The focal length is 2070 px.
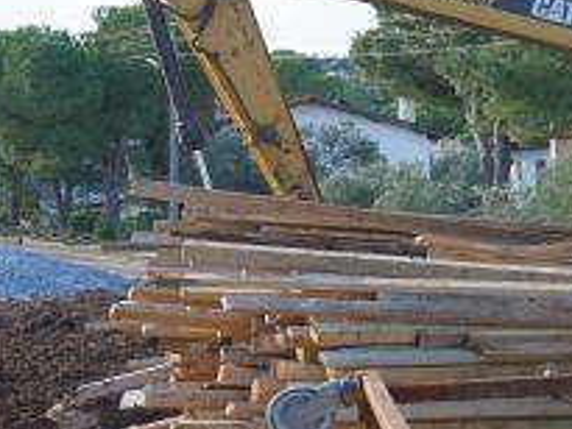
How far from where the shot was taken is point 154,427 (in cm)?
1002

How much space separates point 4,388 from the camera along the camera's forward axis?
1399 cm

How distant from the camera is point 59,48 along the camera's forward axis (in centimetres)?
4986

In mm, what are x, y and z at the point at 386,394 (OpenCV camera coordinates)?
(201, 360, 4154)

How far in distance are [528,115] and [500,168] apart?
4664mm

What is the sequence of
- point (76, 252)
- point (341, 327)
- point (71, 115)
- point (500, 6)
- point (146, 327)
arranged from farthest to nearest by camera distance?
point (71, 115)
point (76, 252)
point (500, 6)
point (146, 327)
point (341, 327)

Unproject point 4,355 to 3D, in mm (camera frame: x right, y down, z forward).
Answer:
(-2042, 1020, 15110)

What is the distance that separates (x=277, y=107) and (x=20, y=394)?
2577mm

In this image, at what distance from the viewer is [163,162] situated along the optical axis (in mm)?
51608

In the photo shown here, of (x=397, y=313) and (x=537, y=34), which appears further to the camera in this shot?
(x=537, y=34)

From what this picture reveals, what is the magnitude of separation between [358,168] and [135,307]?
35.9 m

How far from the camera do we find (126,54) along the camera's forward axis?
51.0 m

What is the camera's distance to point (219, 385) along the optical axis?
10.2 metres

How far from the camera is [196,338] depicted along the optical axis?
10586 millimetres

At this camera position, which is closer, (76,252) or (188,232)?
(188,232)

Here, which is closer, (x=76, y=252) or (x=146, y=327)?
(x=146, y=327)

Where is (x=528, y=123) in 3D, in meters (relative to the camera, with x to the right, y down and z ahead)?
(4.84, -1.81, 41.14)

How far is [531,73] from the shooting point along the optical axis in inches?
1568

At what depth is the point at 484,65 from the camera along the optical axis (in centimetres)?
4047

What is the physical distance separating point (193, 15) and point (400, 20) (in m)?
34.1

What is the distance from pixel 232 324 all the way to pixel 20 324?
22.0ft

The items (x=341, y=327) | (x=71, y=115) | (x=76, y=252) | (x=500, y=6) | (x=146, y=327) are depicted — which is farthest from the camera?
(x=71, y=115)

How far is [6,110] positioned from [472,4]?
37.6 meters
